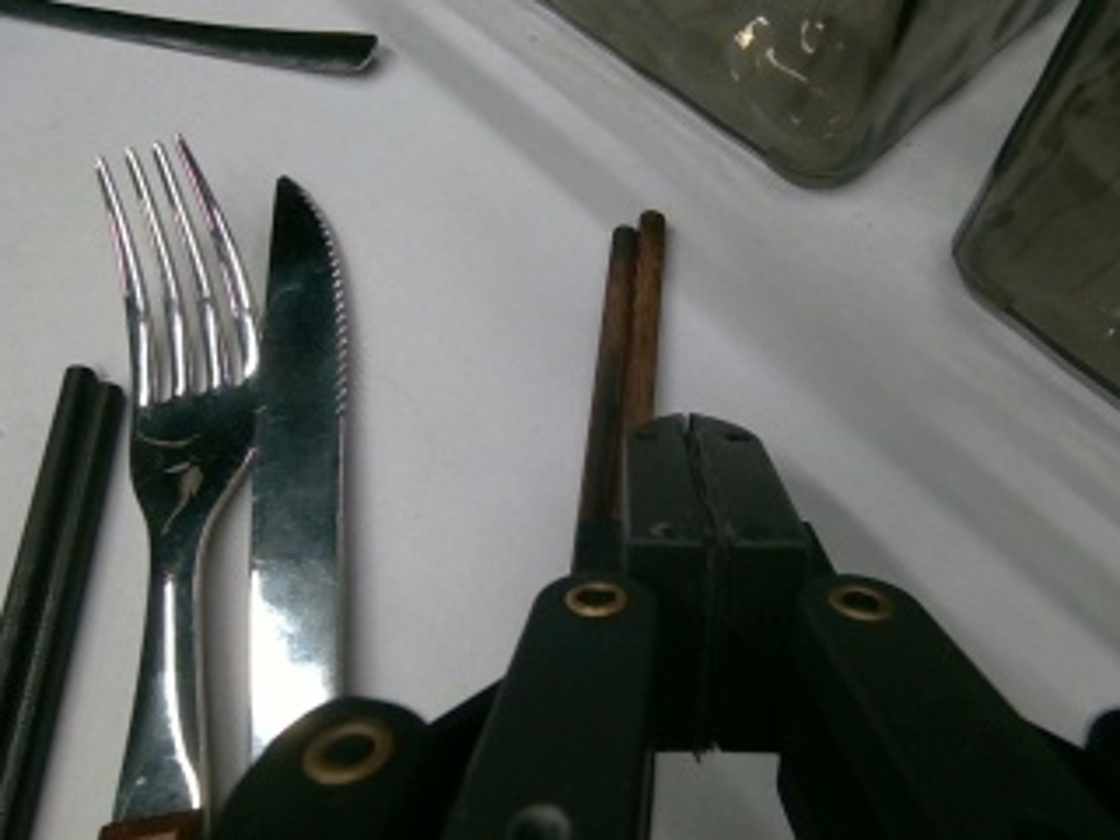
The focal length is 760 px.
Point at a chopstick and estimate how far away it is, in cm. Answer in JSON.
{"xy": [5, 761], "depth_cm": 10.6}
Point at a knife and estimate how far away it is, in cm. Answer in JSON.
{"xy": [295, 568], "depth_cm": 11.2}
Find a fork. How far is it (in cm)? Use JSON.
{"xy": [194, 379], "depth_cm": 12.9}
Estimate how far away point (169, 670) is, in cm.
10.8
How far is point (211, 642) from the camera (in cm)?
11.2
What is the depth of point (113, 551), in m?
0.12
